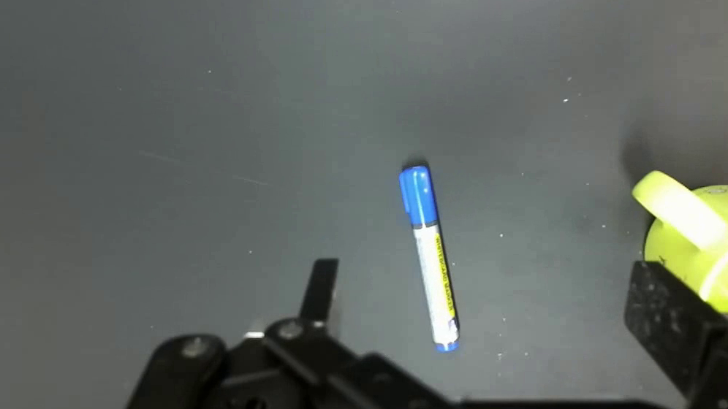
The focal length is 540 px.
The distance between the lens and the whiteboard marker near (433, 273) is 36 centimeters.
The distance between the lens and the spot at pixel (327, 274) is 15 centimeters.
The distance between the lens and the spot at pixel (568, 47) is 33 centimeters.
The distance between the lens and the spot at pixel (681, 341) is 13 centimeters.
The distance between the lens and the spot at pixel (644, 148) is 33 centimeters.
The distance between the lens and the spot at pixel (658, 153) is 33 centimeters.
